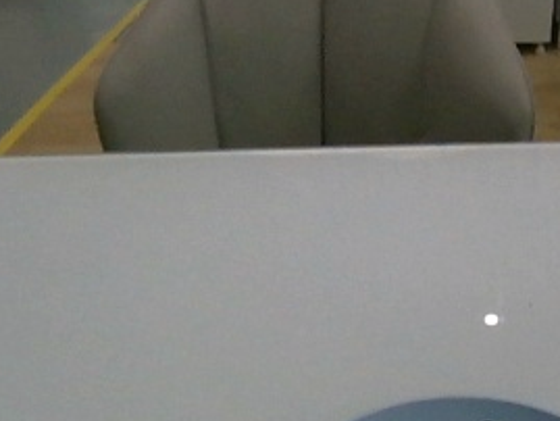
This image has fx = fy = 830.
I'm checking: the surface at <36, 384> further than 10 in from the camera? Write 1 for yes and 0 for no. 1
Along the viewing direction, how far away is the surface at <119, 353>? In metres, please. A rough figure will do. Approximately 0.56 m.
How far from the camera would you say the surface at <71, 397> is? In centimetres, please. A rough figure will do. Approximately 52 cm.
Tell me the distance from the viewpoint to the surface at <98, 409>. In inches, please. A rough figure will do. Approximately 20 in.
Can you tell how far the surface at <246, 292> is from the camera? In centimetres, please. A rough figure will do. Approximately 61 cm.
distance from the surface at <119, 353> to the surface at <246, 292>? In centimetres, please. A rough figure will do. Approximately 10 cm.
